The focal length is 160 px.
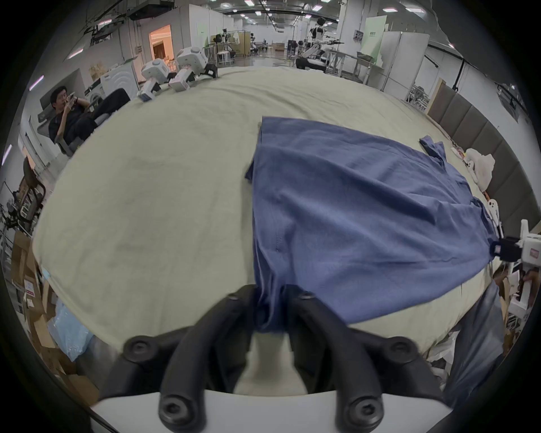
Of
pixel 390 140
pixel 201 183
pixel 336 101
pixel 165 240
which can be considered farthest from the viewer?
pixel 336 101

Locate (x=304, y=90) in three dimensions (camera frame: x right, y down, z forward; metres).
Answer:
(0.102, -0.378, 0.373)

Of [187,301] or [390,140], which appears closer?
[187,301]

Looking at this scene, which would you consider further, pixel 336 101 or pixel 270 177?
pixel 336 101

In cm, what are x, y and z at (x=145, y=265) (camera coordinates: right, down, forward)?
(-12.6, 4.9, 12.3)

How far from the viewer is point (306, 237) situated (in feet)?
0.53

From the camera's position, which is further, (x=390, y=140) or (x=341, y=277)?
(x=390, y=140)

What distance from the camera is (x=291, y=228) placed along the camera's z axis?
16.0 centimetres

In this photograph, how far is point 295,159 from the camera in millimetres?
199

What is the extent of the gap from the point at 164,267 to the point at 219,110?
0.31 meters

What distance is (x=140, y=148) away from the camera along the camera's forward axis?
215 mm

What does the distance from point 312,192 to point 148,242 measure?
0.19 meters

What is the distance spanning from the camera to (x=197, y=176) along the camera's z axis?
177 mm

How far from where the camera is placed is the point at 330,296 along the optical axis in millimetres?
136

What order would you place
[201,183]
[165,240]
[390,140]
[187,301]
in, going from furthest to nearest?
[390,140] > [201,183] > [165,240] > [187,301]

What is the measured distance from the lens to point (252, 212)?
16.0cm

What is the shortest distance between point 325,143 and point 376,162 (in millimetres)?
93

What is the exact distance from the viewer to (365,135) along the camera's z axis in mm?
259

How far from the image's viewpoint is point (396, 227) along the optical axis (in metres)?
0.17

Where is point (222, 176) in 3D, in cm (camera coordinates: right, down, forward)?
(-5.7, -4.7, 17.7)

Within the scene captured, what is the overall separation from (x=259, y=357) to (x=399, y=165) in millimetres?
355

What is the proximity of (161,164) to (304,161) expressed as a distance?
20.4cm

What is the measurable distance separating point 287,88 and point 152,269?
52.3 cm
